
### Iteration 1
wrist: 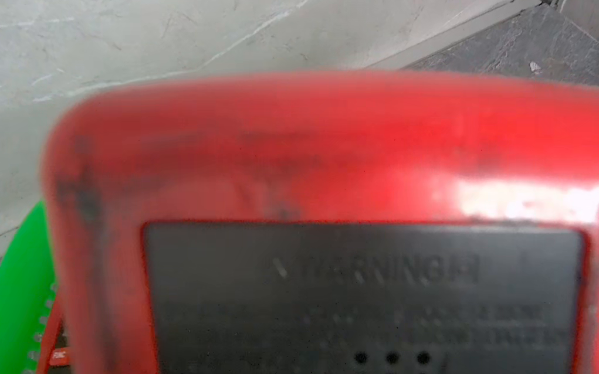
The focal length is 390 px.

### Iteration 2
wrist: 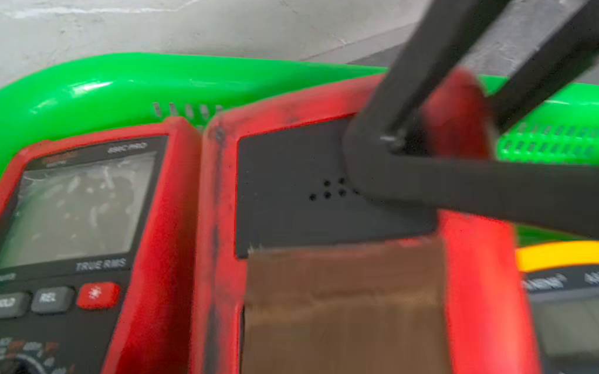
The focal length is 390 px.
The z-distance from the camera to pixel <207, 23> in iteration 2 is 31 cm.
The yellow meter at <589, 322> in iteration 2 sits 13 cm from the camera.
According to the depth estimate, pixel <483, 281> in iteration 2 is 8 cm from the camera.
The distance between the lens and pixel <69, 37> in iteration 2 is 27 cm.
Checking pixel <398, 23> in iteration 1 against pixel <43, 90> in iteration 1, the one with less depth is pixel <43, 90> in iteration 1.
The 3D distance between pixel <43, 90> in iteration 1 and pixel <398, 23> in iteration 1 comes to 30 cm.
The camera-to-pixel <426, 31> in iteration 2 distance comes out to 7 cm.
